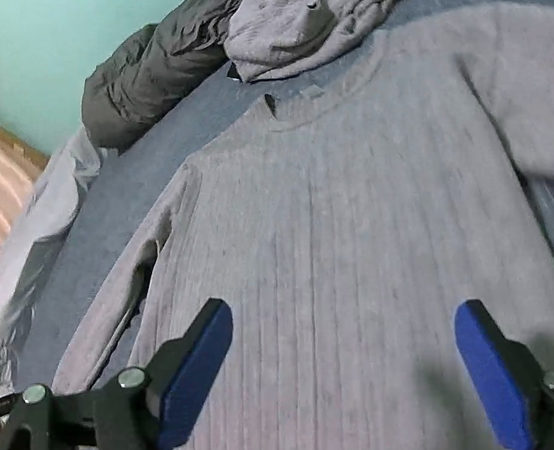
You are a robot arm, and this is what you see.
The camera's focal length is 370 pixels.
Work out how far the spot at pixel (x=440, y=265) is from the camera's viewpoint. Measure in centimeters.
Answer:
About 18.6 cm.
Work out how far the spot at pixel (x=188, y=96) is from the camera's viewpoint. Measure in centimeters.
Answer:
About 87.2 cm.
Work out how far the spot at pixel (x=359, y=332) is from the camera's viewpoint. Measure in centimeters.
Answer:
About 20.8 cm.
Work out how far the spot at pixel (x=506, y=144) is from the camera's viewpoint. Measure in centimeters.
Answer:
About 19.1 cm.
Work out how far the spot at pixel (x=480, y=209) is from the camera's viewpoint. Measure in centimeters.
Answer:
About 18.0 cm.
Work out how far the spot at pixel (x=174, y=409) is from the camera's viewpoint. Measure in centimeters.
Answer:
About 7.5 cm.
